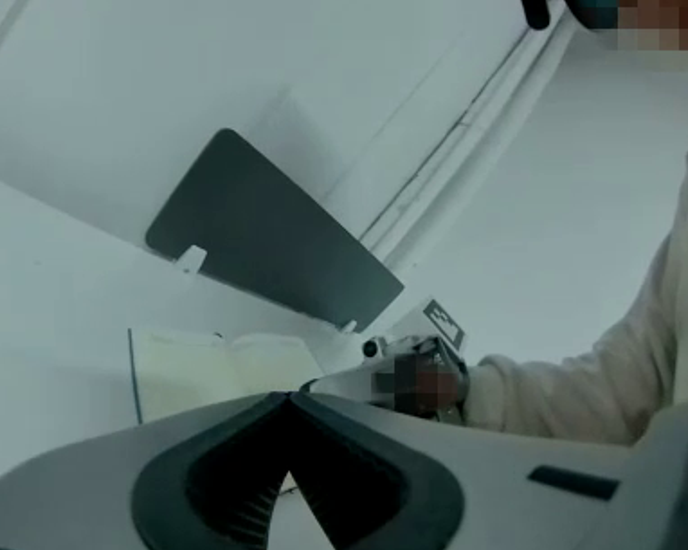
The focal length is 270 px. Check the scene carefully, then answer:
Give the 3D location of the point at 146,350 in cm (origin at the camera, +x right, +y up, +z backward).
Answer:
(-23.0, -9.4, -26.4)

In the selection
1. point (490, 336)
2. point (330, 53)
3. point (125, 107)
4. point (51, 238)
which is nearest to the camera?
point (51, 238)

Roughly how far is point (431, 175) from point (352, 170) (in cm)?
30.9

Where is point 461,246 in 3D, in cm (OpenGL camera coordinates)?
(41.9, 9.9, -95.7)

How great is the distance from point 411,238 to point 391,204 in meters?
0.117

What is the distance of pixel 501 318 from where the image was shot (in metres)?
1.029

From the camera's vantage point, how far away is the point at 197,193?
15.19 inches

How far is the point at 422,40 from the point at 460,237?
0.631 meters

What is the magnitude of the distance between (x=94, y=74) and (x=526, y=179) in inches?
55.31

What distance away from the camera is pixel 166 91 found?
0.305 m

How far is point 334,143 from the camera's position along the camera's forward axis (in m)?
0.547

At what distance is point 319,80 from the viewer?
44.9 centimetres

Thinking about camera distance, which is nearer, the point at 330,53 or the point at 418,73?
the point at 330,53

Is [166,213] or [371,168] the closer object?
[166,213]

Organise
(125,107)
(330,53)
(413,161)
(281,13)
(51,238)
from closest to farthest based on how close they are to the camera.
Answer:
(51,238), (125,107), (281,13), (330,53), (413,161)

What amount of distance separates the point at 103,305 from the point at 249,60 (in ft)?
1.431

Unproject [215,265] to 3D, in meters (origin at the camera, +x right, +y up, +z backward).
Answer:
(-0.249, 0.017, -0.489)

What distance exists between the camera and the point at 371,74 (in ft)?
1.657

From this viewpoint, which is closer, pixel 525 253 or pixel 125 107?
pixel 125 107

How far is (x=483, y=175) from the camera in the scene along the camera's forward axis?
790mm

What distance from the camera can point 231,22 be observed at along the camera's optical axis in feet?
0.994

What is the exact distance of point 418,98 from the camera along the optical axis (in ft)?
2.017

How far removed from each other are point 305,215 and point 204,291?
0.826 ft
